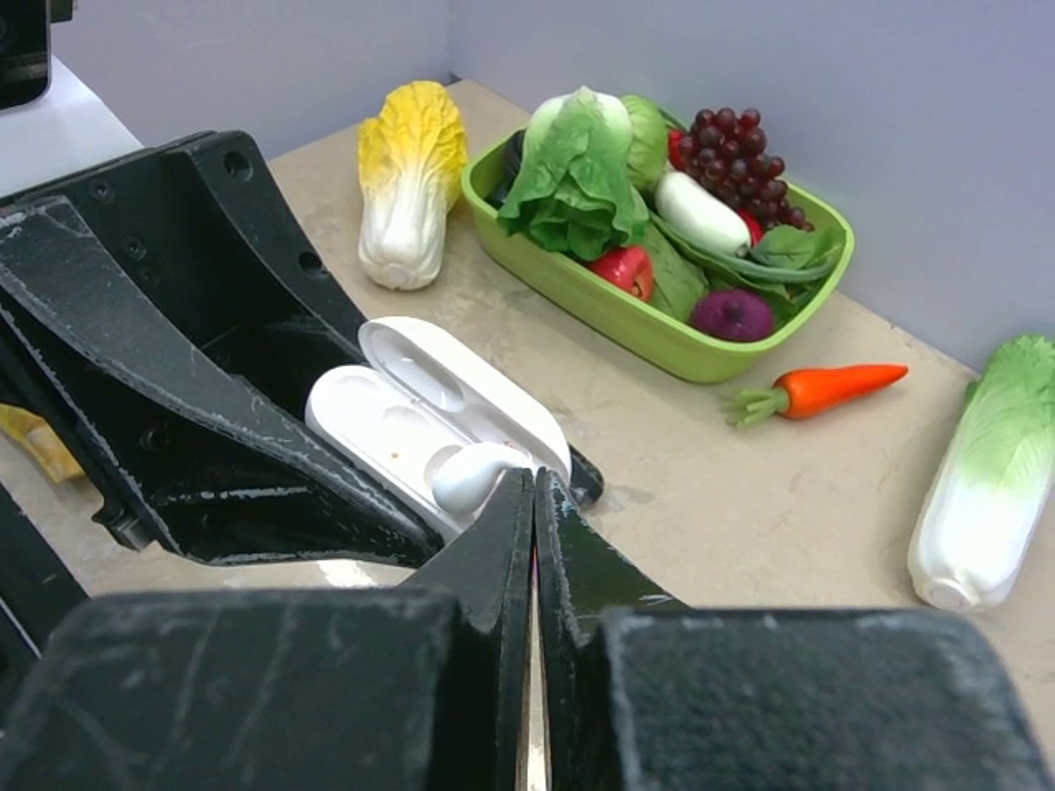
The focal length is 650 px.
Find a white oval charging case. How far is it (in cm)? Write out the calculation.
Location: (426, 399)
Edge pixels: (392, 491), (494, 368)
Span in the image = sqrt((494 - 392)^2 + (491 - 368)^2) = 160 px
True span ≈ 3.9 cm
Depth = focal length * true span / span in the image = 650 * 3.9 / 160 = 15.8 cm
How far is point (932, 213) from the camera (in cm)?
60.9
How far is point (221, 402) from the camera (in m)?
0.153
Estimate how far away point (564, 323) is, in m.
0.631
